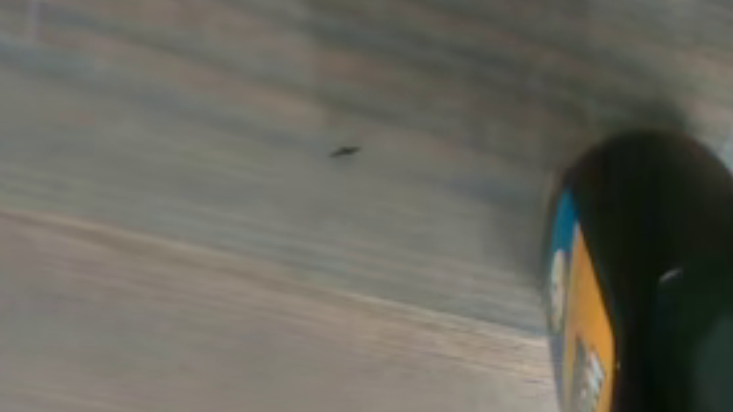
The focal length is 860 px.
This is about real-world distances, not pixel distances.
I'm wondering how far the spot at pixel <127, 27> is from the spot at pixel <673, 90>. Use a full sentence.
The estimated distance from the spot at pixel <127, 27> to the spot at pixel <673, 90> is 9.7 centimetres.
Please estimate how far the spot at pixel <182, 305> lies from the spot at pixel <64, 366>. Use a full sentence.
The vector from the spot at pixel <182, 305> to the spot at pixel <64, 366> has a length of 2.9 centimetres.
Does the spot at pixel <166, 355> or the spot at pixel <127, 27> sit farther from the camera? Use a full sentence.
Comparing the spot at pixel <166, 355> with the spot at pixel <127, 27>, the object at greater depth is the spot at pixel <166, 355>.
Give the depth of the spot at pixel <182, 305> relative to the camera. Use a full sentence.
From where the picture was taken, the spot at pixel <182, 305> is about 17.8 centimetres away.
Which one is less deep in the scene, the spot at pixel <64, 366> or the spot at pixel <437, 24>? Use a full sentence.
Out of the spot at pixel <64, 366> and the spot at pixel <437, 24>, closest to the camera is the spot at pixel <437, 24>.
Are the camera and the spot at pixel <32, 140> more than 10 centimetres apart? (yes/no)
Yes
